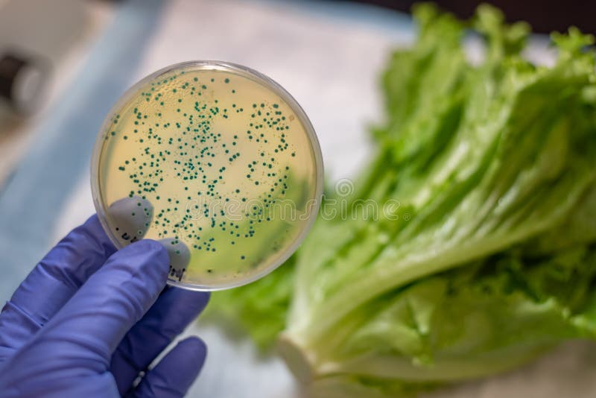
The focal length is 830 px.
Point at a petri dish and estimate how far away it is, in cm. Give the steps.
Location: (209, 173)
Endpoints: (109, 115), (308, 229)
Apparent span = sqrt((308 - 109)^2 + (229 - 115)^2) = 229 px
Physical span: about 9.2 cm
Distance from the camera = focal length * physical span / apparent span = 830 * 9.2 / 229 = 33.3 cm
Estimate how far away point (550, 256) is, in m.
0.390
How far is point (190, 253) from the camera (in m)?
0.343
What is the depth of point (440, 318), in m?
0.379
